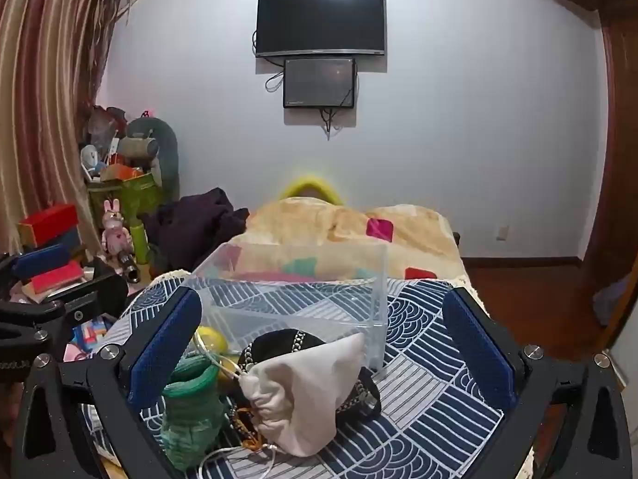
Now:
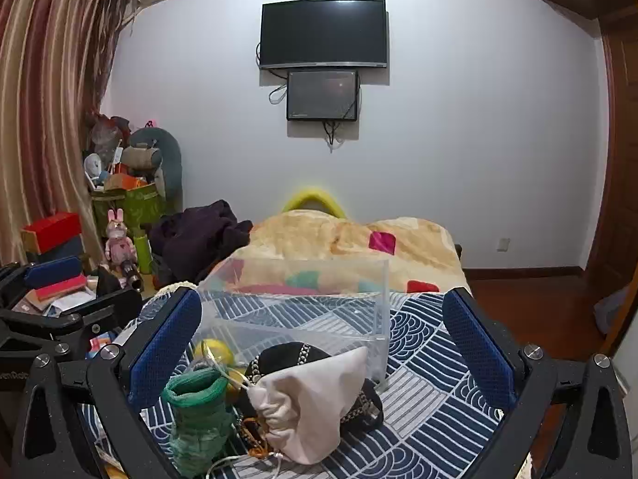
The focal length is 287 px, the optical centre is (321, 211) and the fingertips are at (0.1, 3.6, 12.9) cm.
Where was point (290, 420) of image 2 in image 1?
[284, 410]
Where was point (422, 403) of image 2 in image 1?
[421, 393]
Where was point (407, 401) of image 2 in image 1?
[406, 390]
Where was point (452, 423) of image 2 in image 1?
[452, 414]
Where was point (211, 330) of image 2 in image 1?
[206, 318]
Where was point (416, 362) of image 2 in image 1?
[414, 350]
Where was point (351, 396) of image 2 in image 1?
[347, 385]
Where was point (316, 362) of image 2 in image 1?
[310, 350]
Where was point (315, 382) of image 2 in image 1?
[309, 370]
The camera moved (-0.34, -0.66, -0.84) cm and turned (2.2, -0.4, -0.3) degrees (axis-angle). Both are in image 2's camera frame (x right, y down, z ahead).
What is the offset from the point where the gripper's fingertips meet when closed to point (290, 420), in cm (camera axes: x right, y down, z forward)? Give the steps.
Same point in image 1: (284, 410)
Lens distortion: too large to triangulate
Depth by eye ≈ 18.0 cm
Right of the camera ≈ -2.4 cm
Down from the camera ≈ 16.3 cm
From the fingertips = (right, down, depth) − fingertips = (-2.4, 16.3, 18.0) − (0.1, 3.6, 12.9) = (-2.5, 12.7, 5.1) cm
Between the fingers? no
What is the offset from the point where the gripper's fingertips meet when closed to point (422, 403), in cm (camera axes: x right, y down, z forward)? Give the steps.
Same point in image 1: (421, 393)
Lens distortion: too large to triangulate
Depth by eye ≈ 23.5 cm
Right of the camera ≈ 10.5 cm
Down from the camera ≈ 19.9 cm
From the fingertips = (right, down, depth) − fingertips = (10.5, 19.9, 23.5) − (0.1, 3.6, 12.9) = (10.4, 16.3, 10.6) cm
Between the fingers? no
